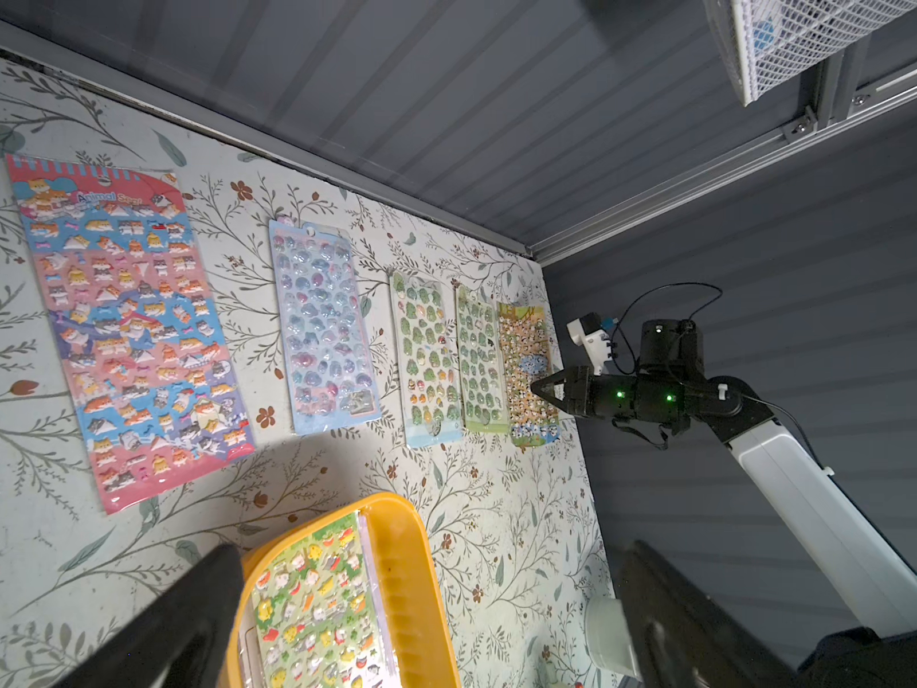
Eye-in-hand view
What's the sideways correction so the jaws line up with the mustard-yellow storage box at column 408, row 572?
Answer:
1.7 cm to the left.
Up or down, and how much, to bring the fingers in line with the mustard-yellow storage box at column 408, row 572 in the wrist camera picture?
Answer:
22.3 cm down.
find the forward offset of the mustard-yellow storage box at column 408, row 572 from the fingertips along the gripper's pointing direction
Answer:
Approx. 14.9 cm.
